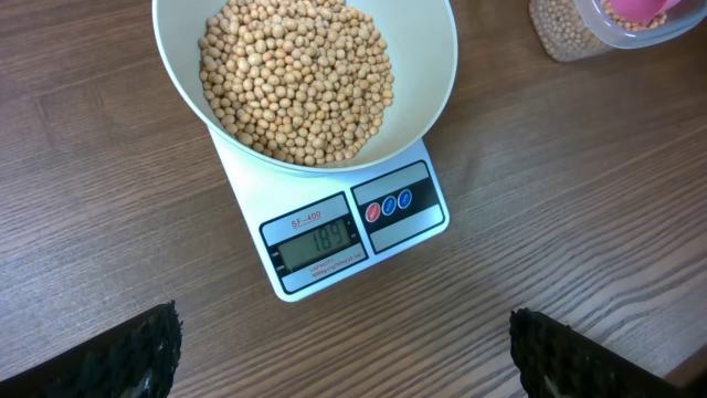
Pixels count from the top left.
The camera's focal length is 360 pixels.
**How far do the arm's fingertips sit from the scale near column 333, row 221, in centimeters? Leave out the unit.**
17

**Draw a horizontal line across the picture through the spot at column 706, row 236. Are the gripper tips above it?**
no

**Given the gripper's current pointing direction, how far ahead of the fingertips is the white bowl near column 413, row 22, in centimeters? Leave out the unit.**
20

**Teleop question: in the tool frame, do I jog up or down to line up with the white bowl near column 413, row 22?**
up

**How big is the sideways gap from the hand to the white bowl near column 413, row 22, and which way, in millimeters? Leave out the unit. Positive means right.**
40

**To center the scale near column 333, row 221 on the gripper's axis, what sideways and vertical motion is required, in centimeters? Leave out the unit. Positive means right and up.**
-2, -6

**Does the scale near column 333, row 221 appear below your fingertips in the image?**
no

